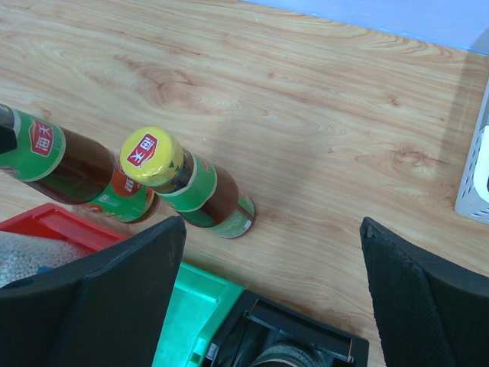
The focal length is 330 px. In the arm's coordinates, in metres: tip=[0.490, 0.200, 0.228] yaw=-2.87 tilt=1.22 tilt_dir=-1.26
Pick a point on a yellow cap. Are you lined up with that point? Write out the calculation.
Yellow cap: pixel (150, 151)
Going straight down, the gripper lands at: (298, 267)
Gap right in the image ≈ -0.067 m
Gap up in the image ≈ 0.044 m
Image right, in the arm's axes = (cos(yaw), sin(yaw)) = (cos(-2.87), sin(-2.87)) = (-0.963, -0.268)
Image up, in the arm's axes = (-sin(yaw), cos(yaw)) = (0.268, -0.963)
Move = gap right · image right + gap up · image up = -0.067 · (-0.963, -0.268) + 0.044 · (0.268, -0.963) = (0.076, -0.024) m
New position = tip + move = (0.490, 0.200) + (0.076, -0.024) = (0.566, 0.176) m
Length of the move = √(0.076² + (-0.024)²) = 0.080 m
Lined up (within 0.02 m)? 0.080 ≥ 0.02, so no
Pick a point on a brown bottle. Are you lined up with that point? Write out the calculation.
Brown bottle: pixel (198, 187)
Going straight down, the gripper lands at: (298, 267)
Gap right in the image ≈ -0.055 m
Gap up in the image ≈ 0.037 m
Image right, in the arm's axes = (cos(yaw), sin(yaw)) = (cos(-2.87), sin(-2.87)) = (-0.963, -0.268)
Image up, in the arm's axes = (-sin(yaw), cos(yaw)) = (0.268, -0.963)
Move = gap right · image right + gap up · image up = -0.055 · (-0.963, -0.268) + 0.037 · (0.268, -0.963) = (0.063, -0.021) m
New position = tip + move = (0.490, 0.200) + (0.063, -0.021) = (0.553, 0.179) m
Length of the move = √(0.063² + (-0.021)²) = 0.066 m
Lined up (within 0.02 m)? 0.066 ≥ 0.02, so no
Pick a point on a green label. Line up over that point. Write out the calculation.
Green label: pixel (29, 162)
Going straight down, the gripper lands at: (298, 267)
Gap right in the image ≈ -0.147 m
Gap up in the image ≈ 0.044 m
Image right, in the arm's axes = (cos(yaw), sin(yaw)) = (cos(-2.87), sin(-2.87)) = (-0.963, -0.268)
Image up, in the arm's axes = (-sin(yaw), cos(yaw)) = (0.268, -0.963)
Move = gap right · image right + gap up · image up = -0.147 · (-0.963, -0.268) + 0.044 · (0.268, -0.963) = (0.153, -0.003) m
New position = tip + move = (0.490, 0.200) + (0.153, -0.003) = (0.643, 0.197) m
Length of the move = √(0.153² + (-0.003)²) = 0.153 m
Lined up before moving (within 0.02 m)? 0.153 ≥ 0.02, so no
